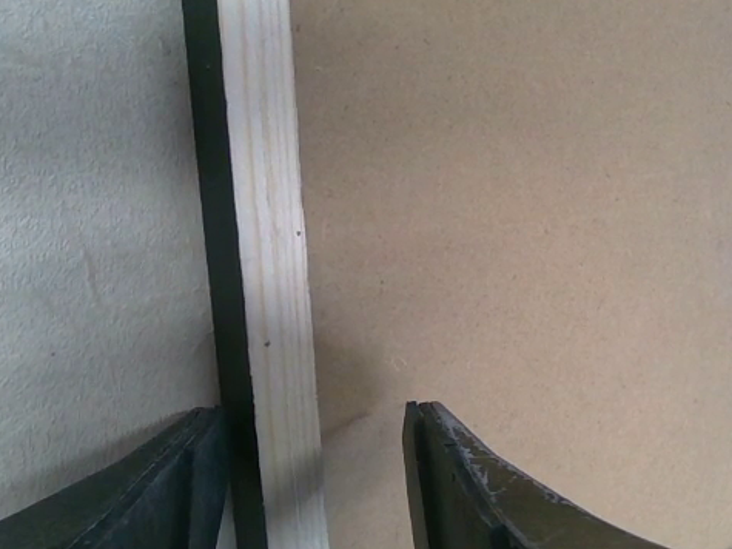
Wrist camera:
With point 481,454 set to zero depth, point 607,289 sits at 0.110 m.
With point 144,538 set to zero depth, point 113,14 sits at 0.046 m.
With point 392,326 set to zero depth, point 644,454 sits at 0.067 m.
From where the picture was taken, point 349,77 is about 0.159 m away.
Between point 392,326 and point 607,289, the distance is 0.086 m.
Between point 144,538 and point 644,454, the distance is 0.203 m.
